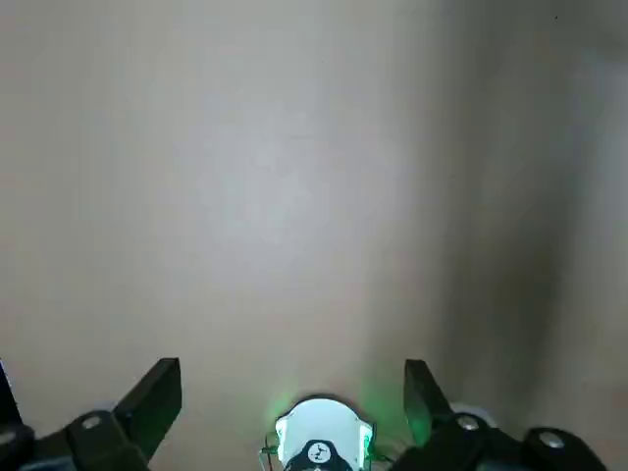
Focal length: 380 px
Input: Which is more close to camera, the spot at (x=469, y=186) or the spot at (x=250, y=325)?
Output: The spot at (x=469, y=186)
Input: Which is more close to camera, the spot at (x=98, y=368) or the spot at (x=81, y=190)?
Output: The spot at (x=81, y=190)
Input: Tell me how far into the scene the spot at (x=131, y=233) sits, measured from the camera. Use cm. Roughly is fine. Don't use digits.
Output: Sixty-five centimetres
Input: what depth is the spot at (x=205, y=296) at
Use cm. Roughly is fine. Don't use digits.
Output: Sixty-eight centimetres
Input: Report the point-to-point distance between the spot at (x=469, y=186) and the spot at (x=205, y=296). Use cm. Roughly is fine. Don't use digits.
Output: Forty-eight centimetres
Input: Quick one: depth of the spot at (x=89, y=153) (cm)? Roughly is fine. Don't use digits.
Output: Sixty centimetres
